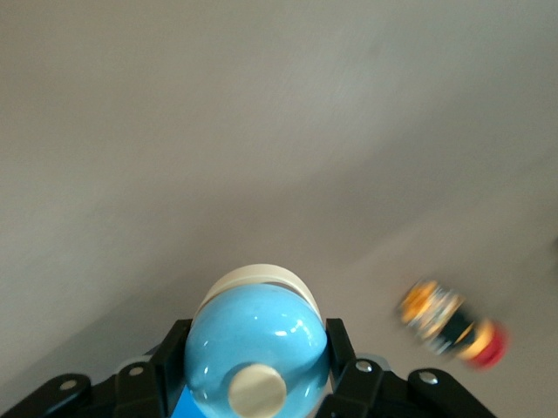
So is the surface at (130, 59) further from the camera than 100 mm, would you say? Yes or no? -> Yes
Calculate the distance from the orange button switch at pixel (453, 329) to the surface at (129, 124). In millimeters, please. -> 288
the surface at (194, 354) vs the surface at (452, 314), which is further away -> surface at (452, 314)
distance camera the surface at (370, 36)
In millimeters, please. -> 249
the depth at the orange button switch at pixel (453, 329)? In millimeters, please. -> 258
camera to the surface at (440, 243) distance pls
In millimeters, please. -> 279
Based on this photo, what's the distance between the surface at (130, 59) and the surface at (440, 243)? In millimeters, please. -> 278
